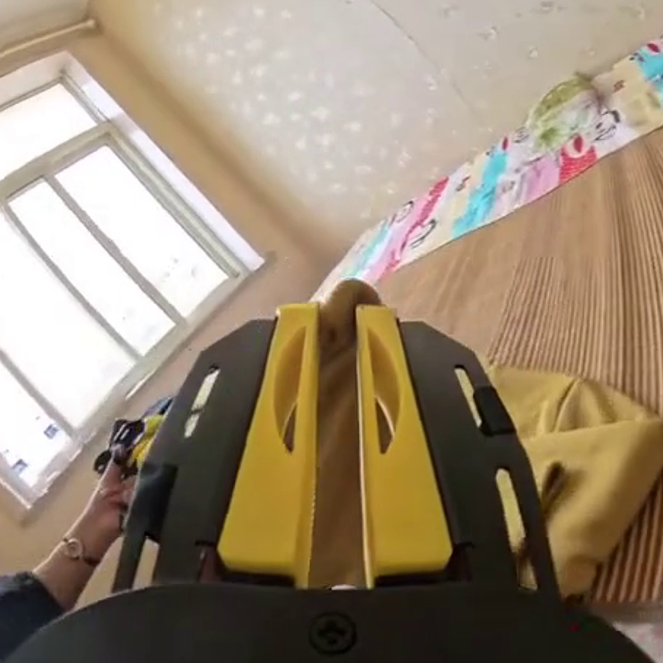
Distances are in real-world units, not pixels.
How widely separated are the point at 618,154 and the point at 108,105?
9.546 feet

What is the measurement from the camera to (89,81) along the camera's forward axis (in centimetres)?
222.0

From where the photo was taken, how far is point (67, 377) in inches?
76.39

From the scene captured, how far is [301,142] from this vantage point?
2.21 metres

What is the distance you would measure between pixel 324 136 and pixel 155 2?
1492mm

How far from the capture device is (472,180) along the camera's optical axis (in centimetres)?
150.9

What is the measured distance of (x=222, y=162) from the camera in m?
2.58

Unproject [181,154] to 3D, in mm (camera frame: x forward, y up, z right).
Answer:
(2444, 1163, -991)

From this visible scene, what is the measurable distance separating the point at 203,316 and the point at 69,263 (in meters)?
0.88

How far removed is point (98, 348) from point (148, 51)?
2.01 metres

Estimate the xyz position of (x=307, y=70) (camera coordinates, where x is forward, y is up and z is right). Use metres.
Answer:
(1.879, 1.357, -0.126)

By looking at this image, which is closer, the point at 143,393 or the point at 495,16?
the point at 495,16

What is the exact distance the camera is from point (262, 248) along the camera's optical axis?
2.58 m

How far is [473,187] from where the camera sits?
142.5cm

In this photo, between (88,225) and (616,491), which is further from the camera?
(88,225)

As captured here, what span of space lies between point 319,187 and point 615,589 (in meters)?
2.41

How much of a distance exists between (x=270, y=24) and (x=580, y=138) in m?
1.69

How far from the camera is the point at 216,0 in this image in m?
1.79

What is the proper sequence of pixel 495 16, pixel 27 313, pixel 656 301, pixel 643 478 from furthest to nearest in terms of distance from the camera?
1. pixel 27 313
2. pixel 495 16
3. pixel 656 301
4. pixel 643 478

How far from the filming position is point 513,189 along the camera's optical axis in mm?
1106

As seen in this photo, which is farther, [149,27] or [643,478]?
[149,27]

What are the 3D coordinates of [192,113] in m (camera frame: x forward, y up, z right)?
(2.445, 1.471, -0.949)

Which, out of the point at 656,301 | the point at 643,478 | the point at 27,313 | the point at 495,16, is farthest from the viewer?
the point at 27,313
